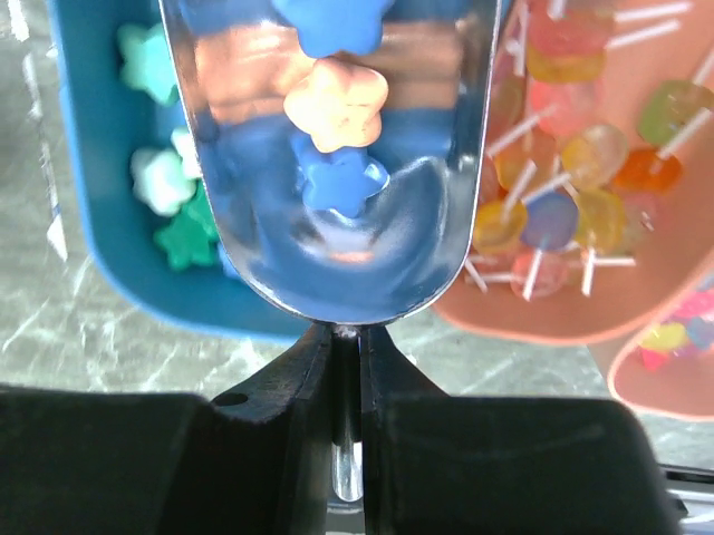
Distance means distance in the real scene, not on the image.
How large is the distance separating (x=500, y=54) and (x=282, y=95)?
2.74 inches

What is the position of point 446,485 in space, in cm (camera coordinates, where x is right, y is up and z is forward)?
(0.6, -1.5, 2.9)

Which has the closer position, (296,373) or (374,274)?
(296,373)

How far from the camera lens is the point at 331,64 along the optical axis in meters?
0.101

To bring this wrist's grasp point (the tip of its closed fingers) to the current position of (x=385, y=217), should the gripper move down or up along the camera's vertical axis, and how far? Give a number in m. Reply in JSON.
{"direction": "up", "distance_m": 0.031}

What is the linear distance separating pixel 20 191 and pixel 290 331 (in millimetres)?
121

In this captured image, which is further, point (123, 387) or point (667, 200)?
point (123, 387)

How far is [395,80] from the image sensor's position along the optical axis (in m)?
0.104

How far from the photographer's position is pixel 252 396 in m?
0.076

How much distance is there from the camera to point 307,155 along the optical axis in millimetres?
112

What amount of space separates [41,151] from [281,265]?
0.375 feet

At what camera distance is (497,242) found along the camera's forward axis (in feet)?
0.547

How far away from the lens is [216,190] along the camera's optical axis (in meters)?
0.114

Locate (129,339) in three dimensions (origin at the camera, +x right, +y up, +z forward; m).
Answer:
(-0.122, -0.039, 0.226)

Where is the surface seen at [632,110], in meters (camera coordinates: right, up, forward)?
(0.093, 0.054, 0.151)

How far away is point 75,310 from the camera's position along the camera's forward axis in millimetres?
213

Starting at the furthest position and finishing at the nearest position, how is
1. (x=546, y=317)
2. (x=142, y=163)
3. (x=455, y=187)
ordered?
(x=546, y=317) > (x=142, y=163) > (x=455, y=187)

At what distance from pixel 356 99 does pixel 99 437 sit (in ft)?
0.300

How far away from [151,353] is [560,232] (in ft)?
0.687

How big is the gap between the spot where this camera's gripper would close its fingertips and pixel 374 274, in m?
0.031

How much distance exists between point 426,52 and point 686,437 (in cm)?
34.3

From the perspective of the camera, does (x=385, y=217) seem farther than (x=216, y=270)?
No

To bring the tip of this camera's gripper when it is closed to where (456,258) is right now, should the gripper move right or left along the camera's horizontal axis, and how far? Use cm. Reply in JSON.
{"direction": "right", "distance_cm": 3.1}

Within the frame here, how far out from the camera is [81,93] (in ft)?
0.373

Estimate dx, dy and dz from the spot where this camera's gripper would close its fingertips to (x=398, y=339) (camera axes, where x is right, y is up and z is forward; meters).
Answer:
(0.023, -0.021, 0.083)

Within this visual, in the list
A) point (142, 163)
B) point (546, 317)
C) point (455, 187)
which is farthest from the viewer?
point (546, 317)

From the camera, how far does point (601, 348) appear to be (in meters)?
0.193
